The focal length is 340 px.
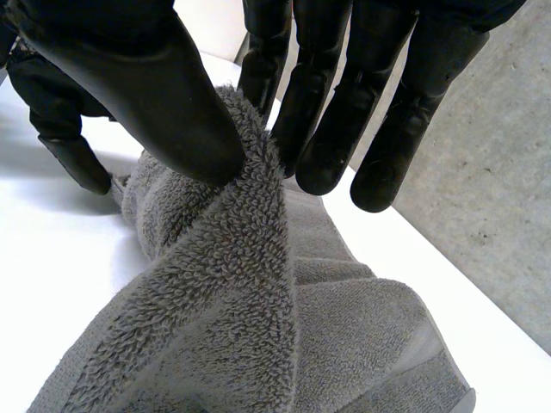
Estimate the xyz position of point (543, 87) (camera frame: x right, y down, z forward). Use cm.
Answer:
(42.9, -18.4, 53.2)

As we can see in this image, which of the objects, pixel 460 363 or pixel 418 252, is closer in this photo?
pixel 460 363

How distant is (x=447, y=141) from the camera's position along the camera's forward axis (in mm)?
631

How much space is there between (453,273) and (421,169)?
205 mm

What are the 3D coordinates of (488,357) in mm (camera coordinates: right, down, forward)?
(299, 213, 464)

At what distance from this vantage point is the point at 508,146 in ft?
1.86

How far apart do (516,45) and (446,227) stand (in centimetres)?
32.6

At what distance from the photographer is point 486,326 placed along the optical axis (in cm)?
53.0

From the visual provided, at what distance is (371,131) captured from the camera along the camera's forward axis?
0.73 meters

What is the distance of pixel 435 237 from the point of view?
2.160 ft

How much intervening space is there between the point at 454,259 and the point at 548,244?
14.5cm

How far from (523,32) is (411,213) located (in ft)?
1.16

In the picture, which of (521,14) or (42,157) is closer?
(42,157)

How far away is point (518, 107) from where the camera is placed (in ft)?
1.82

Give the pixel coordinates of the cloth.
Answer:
[233,318]

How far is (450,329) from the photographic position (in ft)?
1.56

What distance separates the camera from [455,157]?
2.048ft
